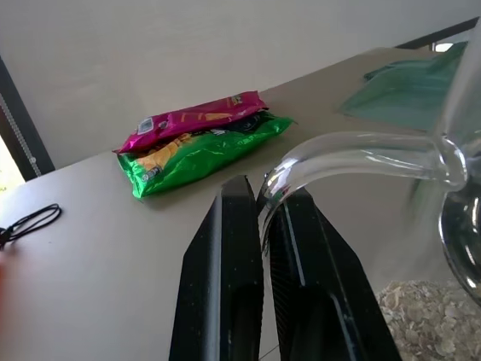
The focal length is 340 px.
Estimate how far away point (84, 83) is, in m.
0.594
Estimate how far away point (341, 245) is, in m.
0.067
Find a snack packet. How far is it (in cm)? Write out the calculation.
Location: (197, 154)
Edges: (127, 176), (287, 126)
Size in pixels = √((287 - 127)² + (176 - 126)²) = 168 px
Actual size ≈ 19.9 cm
Depth = focal length · actual size / size in pixels = 340 · 19.9 / 168 = 40.3 cm
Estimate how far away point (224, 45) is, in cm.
68.6
